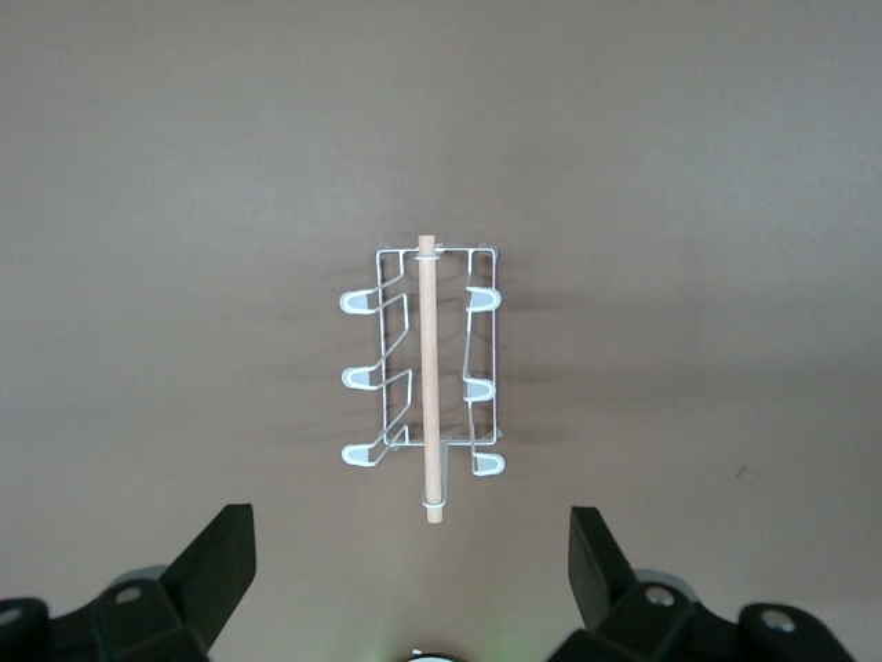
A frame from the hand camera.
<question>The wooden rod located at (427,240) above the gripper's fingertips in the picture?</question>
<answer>Yes.</answer>
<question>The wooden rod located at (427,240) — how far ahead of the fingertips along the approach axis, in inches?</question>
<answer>10.9in along the approach axis.</answer>
